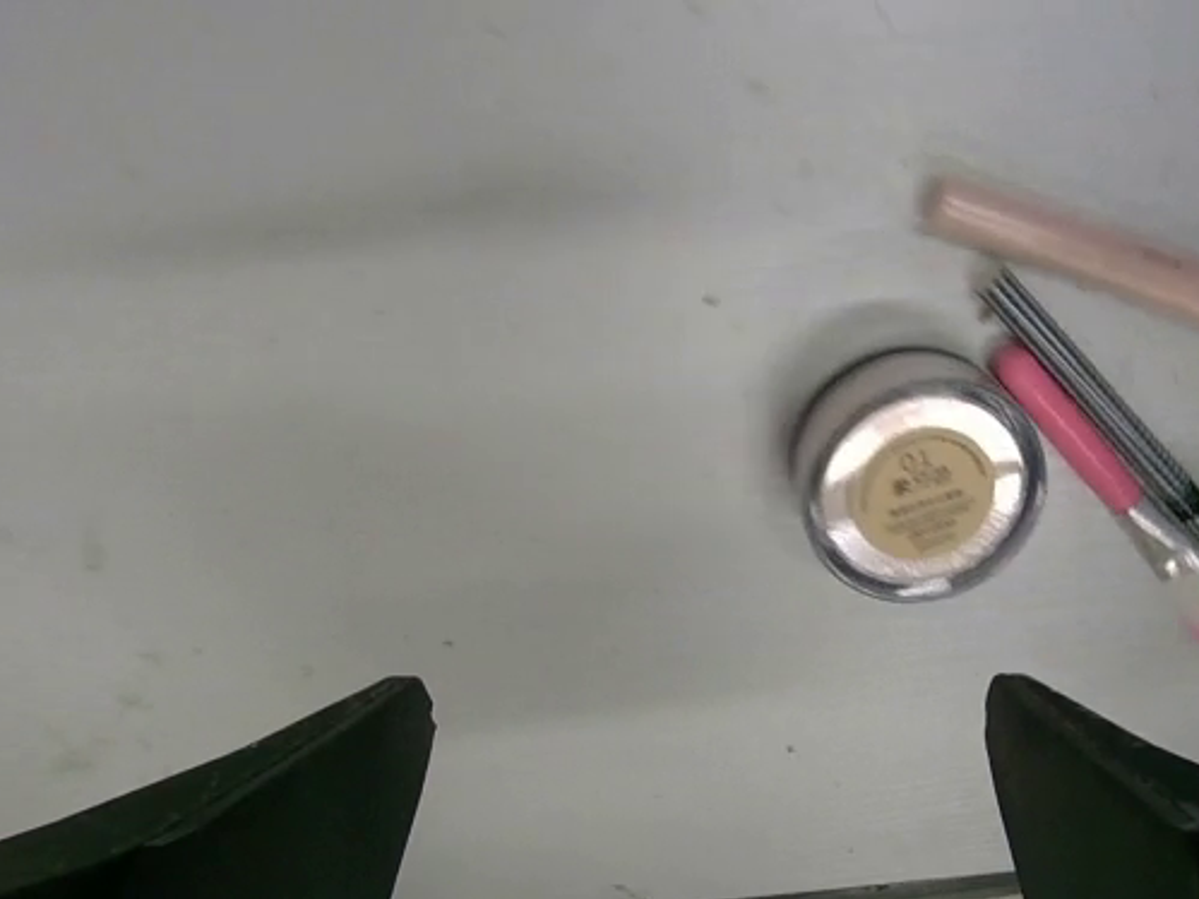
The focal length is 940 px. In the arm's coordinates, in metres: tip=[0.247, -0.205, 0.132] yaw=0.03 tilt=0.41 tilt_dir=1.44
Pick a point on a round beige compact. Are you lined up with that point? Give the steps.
Round beige compact: pixel (914, 457)
Going straight down, the gripper lands at: (686, 446)
Offset right in the image ≈ 0.056 m
Offset up in the image ≈ 0.003 m
Image right, in the arm's axes = (cos(yaw), sin(yaw)) = (cos(0.03), sin(0.03)) = (1.000, 0.030)
Image up, in the arm's axes = (-sin(yaw), cos(yaw)) = (-0.030, 1.000)
Move = offset right × image right + offset up × image up = 0.056 × (1.000, 0.030) + 0.003 × (-0.030, 1.000) = (0.056, 0.005) m
Target = tip + move = (0.247, -0.205) + (0.056, 0.005) = (0.303, -0.200) m
Distance to move = √(0.056² + 0.005²) = 0.056 m
Lined up (within 0.02 m)? 0.056 ≥ 0.02, so no
